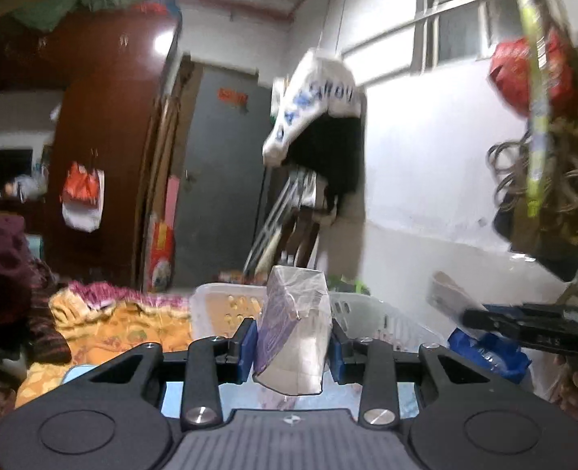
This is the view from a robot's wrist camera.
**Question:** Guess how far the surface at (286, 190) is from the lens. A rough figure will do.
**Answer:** Looks like 78 inches.

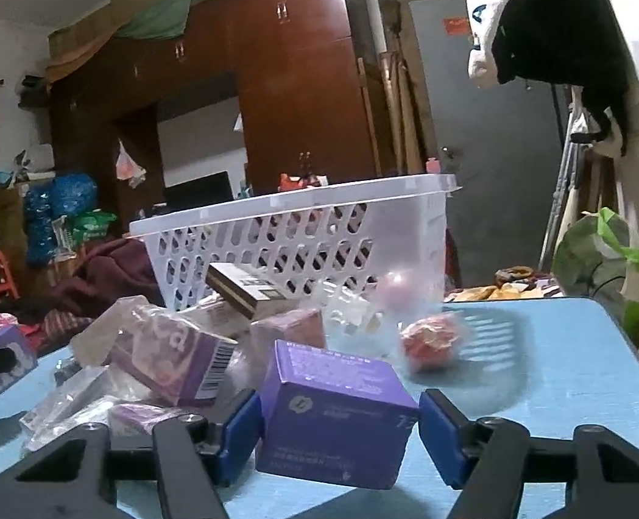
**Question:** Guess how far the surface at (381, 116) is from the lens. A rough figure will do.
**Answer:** Looks like 104 inches.

